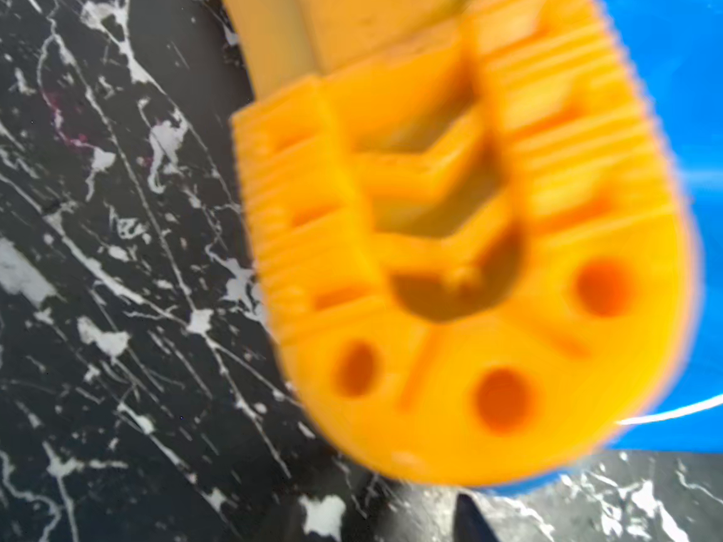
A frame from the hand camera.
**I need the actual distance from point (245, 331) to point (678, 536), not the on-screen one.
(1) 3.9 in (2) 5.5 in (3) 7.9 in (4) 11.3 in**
2

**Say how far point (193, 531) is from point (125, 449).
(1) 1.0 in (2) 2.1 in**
1

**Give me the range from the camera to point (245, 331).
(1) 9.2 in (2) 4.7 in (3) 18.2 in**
2

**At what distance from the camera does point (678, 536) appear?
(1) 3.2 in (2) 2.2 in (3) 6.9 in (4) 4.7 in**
4

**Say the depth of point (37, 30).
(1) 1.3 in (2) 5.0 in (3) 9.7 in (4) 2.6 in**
2

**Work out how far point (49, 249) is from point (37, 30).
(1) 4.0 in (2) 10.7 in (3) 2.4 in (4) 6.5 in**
3

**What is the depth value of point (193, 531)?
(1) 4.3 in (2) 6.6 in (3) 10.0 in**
1

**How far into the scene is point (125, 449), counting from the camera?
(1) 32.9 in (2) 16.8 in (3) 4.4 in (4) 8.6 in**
3

